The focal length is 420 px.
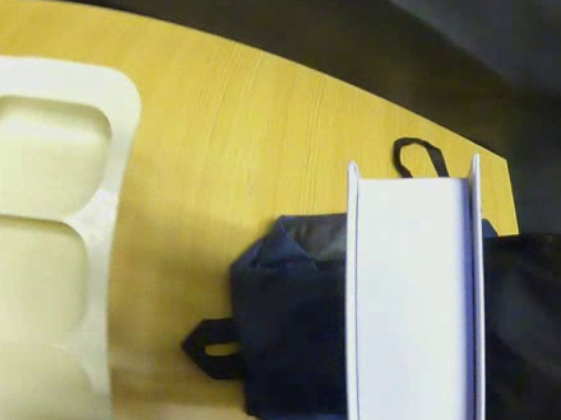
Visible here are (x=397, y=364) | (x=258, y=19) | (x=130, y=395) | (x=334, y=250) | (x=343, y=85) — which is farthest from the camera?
(x=343, y=85)

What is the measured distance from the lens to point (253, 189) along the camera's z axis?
437mm

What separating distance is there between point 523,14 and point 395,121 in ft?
0.88

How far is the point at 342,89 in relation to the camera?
1.799 ft

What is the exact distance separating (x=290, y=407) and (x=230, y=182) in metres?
0.26

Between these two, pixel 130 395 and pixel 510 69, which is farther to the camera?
pixel 510 69

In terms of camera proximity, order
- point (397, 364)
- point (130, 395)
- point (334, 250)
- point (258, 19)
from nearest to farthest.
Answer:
1. point (397, 364)
2. point (130, 395)
3. point (334, 250)
4. point (258, 19)

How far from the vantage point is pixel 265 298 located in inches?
14.54

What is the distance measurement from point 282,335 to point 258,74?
0.35 meters

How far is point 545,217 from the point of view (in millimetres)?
632

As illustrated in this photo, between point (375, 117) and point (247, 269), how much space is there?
1.063 ft

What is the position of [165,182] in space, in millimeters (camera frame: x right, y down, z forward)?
(-118, -33, 397)

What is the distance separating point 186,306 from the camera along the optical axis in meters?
0.37

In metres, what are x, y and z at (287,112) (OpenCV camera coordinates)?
(0.002, -0.136, 0.493)

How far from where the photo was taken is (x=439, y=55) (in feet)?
1.48

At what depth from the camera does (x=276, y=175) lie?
45.7 centimetres

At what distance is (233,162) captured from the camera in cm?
43.8

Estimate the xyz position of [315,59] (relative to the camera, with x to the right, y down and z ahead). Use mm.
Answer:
(31, -230, 512)

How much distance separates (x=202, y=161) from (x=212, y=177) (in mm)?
23

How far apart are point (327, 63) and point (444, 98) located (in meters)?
0.18

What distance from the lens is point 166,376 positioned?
335 mm

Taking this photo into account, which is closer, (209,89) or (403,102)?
(209,89)

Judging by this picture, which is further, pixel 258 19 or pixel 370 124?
pixel 370 124
